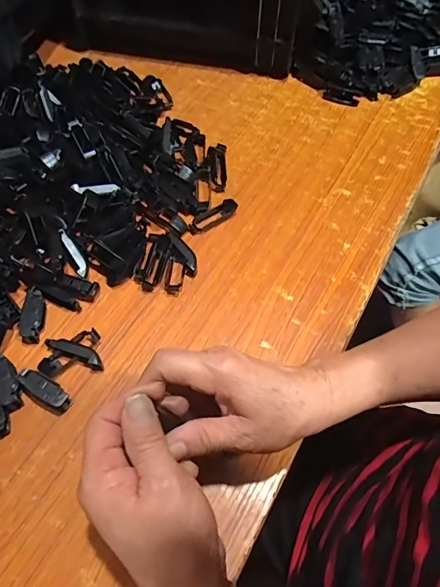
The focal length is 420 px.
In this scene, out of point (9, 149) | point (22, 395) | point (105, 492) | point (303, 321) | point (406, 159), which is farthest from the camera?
point (406, 159)

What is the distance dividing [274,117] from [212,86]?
4.09 inches

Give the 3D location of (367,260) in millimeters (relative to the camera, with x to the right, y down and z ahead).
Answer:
(151, -33, 432)

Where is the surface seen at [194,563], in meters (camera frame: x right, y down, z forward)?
(-0.013, 0.142, 0.219)

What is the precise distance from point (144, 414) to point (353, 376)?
0.146m

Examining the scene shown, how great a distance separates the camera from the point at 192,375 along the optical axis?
27.3cm

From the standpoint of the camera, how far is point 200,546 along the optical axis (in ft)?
0.734

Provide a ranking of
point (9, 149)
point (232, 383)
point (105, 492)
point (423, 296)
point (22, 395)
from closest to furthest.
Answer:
point (105, 492) < point (232, 383) < point (22, 395) < point (9, 149) < point (423, 296)

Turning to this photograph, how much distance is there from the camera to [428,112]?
0.543 m

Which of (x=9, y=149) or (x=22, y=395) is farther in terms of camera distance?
(x=9, y=149)

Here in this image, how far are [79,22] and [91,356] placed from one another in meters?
0.485

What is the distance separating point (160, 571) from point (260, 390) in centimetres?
11.3

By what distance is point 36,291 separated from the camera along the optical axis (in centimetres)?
39.6

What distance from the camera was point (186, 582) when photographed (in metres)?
0.214

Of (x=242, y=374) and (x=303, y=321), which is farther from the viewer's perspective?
(x=303, y=321)

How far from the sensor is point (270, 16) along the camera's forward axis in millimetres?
523

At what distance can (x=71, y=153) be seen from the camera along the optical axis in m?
0.461

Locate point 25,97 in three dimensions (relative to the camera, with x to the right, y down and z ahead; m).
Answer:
(-0.238, -0.239, 0.519)

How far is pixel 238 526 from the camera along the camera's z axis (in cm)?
30.5

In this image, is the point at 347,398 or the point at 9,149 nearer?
the point at 347,398

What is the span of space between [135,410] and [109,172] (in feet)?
0.930

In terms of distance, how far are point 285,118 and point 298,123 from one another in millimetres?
20

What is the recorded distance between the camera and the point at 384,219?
45.8cm
